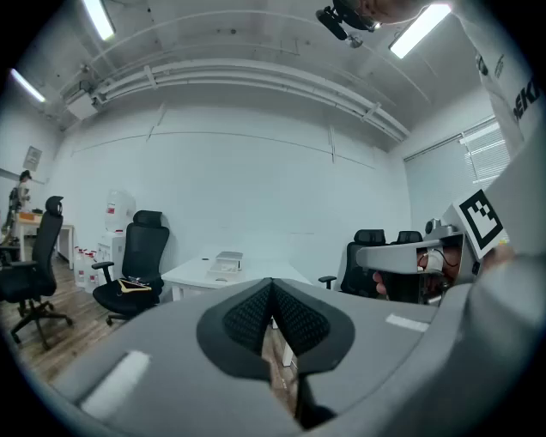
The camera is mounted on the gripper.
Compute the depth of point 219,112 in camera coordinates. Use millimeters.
Roughly 1334 mm.
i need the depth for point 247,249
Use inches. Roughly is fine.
Roughly 50 in.
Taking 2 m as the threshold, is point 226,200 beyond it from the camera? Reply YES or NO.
NO.
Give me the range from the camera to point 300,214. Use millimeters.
Roughly 1410 mm.
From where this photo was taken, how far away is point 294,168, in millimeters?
Roughly 1447 mm.
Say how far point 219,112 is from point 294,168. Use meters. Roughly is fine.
Roughly 1.25 m.
